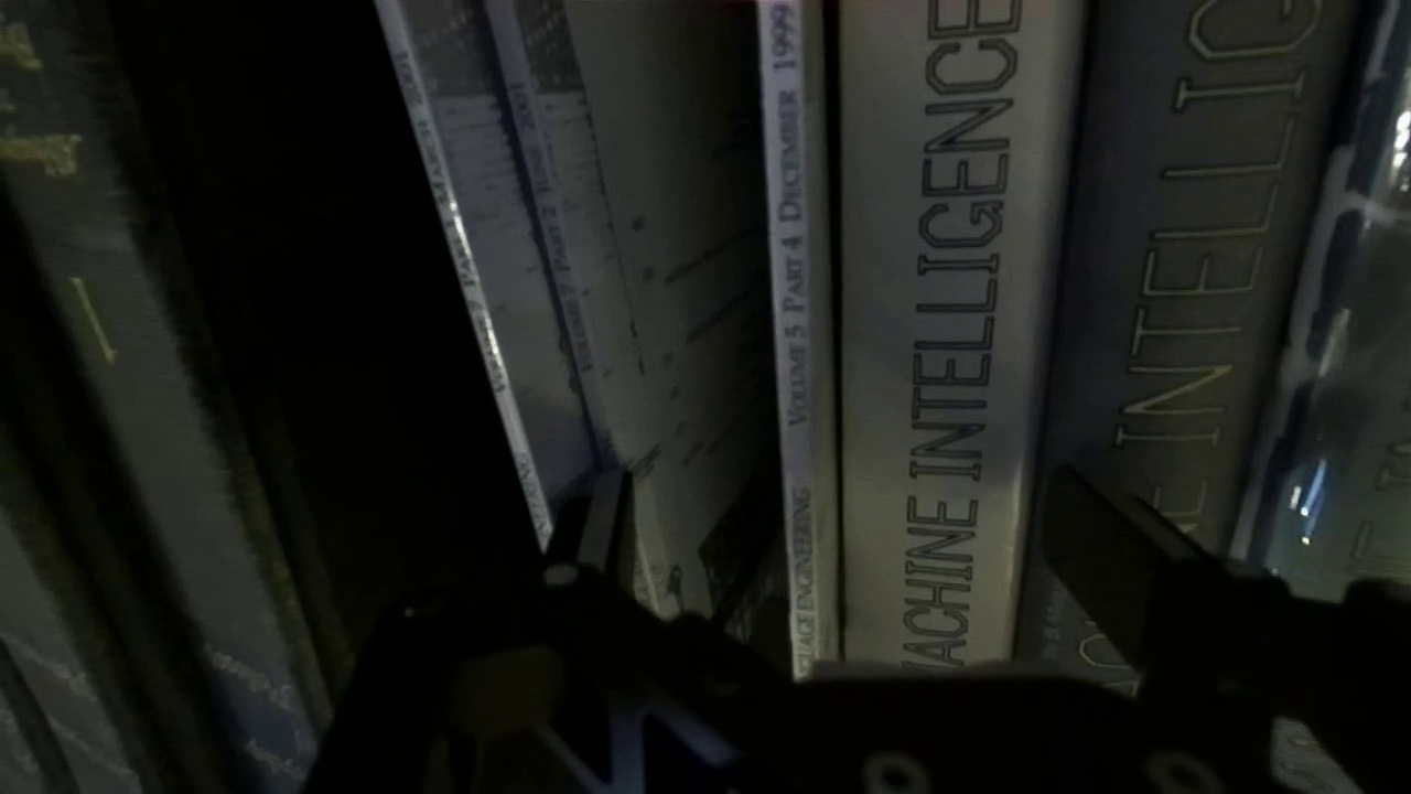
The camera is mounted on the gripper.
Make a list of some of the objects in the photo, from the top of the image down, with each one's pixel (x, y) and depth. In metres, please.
- white book: [957, 115]; 0.137 m
- dark gray book: [1204, 125]; 0.124 m
- dark gray book: [83, 188]; 0.114 m
- dark gray book: [96, 650]; 0.157 m

